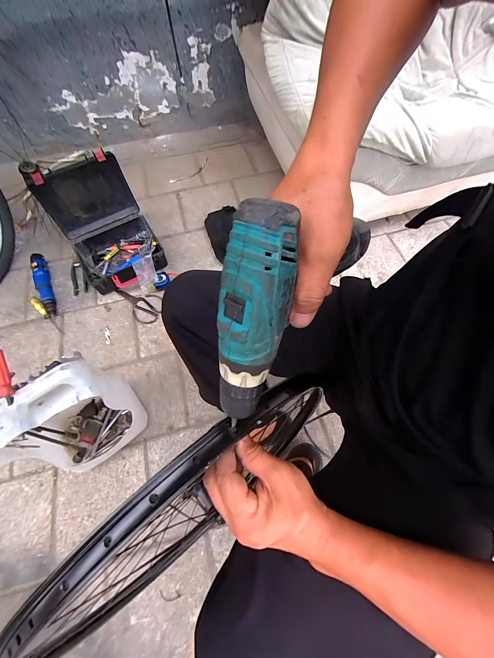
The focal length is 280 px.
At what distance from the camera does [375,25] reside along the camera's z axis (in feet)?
0.716

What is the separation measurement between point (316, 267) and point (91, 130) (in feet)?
4.680

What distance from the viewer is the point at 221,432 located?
28.5 centimetres

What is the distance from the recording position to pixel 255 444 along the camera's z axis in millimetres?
301

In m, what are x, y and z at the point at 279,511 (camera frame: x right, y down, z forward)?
(0.031, 0.172, 0.261)

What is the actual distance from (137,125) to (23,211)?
1.961 feet

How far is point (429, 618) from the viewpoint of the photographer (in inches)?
9.14

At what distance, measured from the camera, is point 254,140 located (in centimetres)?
132.1

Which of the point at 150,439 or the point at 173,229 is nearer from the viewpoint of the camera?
the point at 150,439

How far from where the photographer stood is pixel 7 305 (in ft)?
3.152

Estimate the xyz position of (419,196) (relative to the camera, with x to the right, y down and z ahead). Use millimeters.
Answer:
(604, -463, 970)

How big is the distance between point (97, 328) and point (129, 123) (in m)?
0.908

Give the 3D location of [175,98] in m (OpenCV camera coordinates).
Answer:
(-0.304, -0.980, 1.177)

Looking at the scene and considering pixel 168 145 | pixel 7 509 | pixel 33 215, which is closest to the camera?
pixel 7 509

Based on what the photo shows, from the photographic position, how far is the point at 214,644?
269 mm

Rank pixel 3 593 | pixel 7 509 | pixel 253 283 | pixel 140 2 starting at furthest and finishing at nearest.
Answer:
pixel 140 2
pixel 7 509
pixel 3 593
pixel 253 283

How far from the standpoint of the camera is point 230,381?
235 mm

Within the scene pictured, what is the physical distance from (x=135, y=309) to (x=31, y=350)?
350mm

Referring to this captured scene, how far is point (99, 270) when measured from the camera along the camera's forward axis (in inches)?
39.39

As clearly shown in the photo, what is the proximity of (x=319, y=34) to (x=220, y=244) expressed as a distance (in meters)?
0.677

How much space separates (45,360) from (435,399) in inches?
41.28

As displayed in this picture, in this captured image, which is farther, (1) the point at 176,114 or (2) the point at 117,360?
(1) the point at 176,114

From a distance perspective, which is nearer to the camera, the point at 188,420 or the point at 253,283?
the point at 253,283
